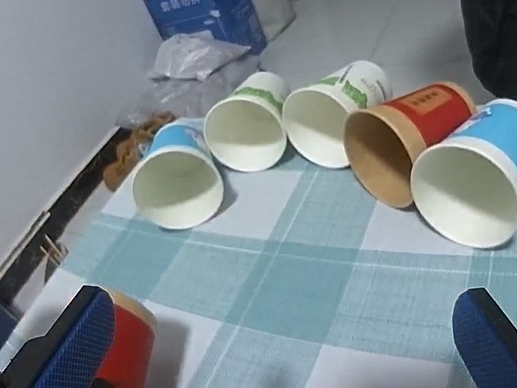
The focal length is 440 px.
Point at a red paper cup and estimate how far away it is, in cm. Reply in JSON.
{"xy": [435, 111], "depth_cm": 28.0}
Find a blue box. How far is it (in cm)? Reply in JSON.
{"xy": [216, 1], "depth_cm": 139.9}
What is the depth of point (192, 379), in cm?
24.1
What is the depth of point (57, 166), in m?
1.18
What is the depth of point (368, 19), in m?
1.63
